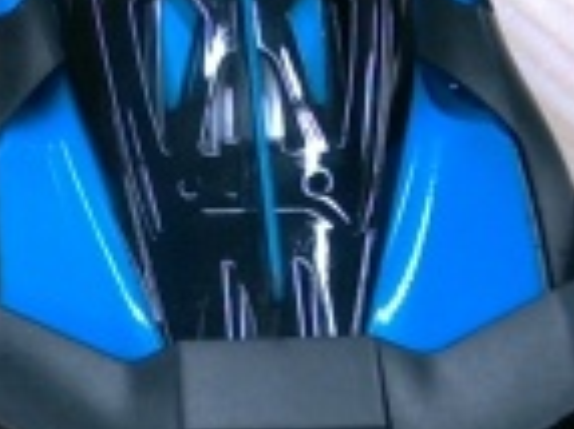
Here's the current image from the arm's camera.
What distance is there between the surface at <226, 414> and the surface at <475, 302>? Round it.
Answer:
2 centimeters
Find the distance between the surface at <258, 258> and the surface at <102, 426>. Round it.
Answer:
3 centimeters
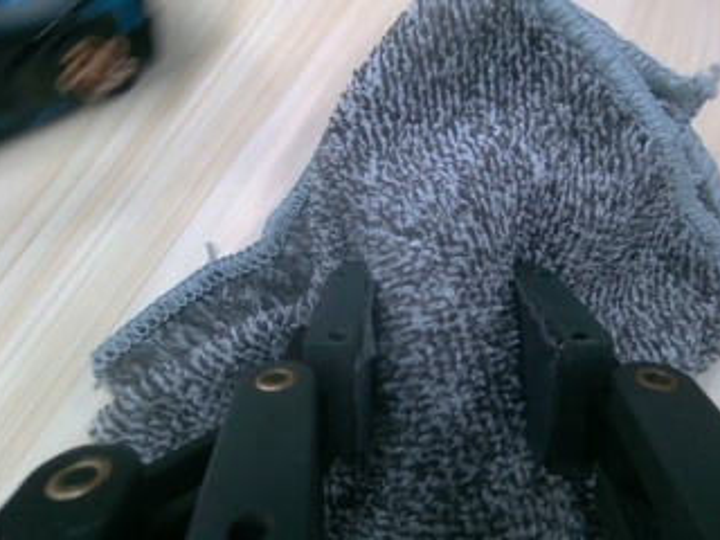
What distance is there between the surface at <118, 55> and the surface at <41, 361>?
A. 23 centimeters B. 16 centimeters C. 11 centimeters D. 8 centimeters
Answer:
D.
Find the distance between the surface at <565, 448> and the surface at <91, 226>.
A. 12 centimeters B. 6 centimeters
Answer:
A.
